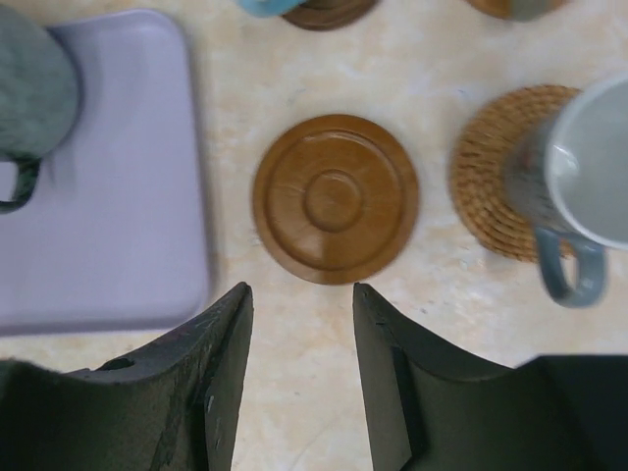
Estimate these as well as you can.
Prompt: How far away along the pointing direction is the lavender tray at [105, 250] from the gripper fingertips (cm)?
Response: 9.4 centimetres

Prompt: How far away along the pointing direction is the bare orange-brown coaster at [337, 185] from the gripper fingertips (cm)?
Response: 10.7 centimetres

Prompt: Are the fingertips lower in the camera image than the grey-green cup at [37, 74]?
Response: yes

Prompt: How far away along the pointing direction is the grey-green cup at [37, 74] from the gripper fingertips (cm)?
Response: 14.3 centimetres

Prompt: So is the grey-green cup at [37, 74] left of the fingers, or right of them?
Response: left

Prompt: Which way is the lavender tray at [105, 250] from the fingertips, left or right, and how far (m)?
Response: left: 0.150 metres

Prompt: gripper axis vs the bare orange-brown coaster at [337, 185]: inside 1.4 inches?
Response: no

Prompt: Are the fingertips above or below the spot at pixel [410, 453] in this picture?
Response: above

